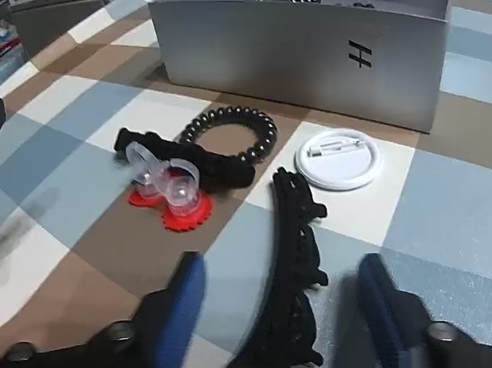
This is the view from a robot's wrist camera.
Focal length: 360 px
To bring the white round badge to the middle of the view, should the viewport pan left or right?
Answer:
Right
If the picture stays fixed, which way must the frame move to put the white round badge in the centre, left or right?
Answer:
Right
